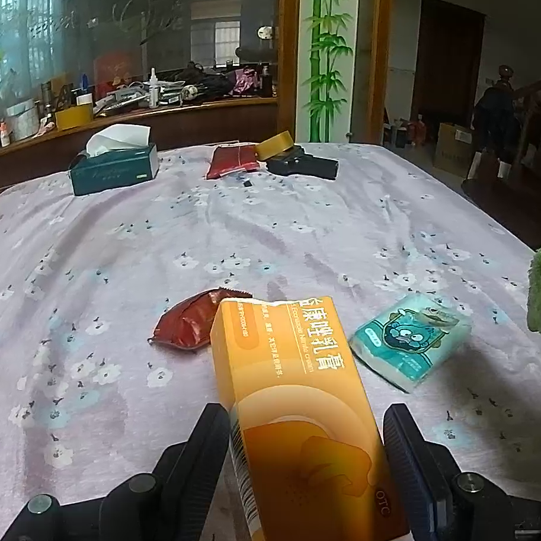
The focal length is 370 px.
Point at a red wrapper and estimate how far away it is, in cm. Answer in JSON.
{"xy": [191, 321], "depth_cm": 22.7}
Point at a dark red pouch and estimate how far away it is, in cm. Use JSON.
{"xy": [233, 161], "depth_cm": 56.6}
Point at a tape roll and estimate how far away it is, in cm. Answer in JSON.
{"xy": [274, 146], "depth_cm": 58.6}
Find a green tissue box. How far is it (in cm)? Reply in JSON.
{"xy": [114, 167], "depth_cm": 48.9}
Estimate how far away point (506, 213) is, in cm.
237.2
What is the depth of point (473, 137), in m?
2.670
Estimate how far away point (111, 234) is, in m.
0.372
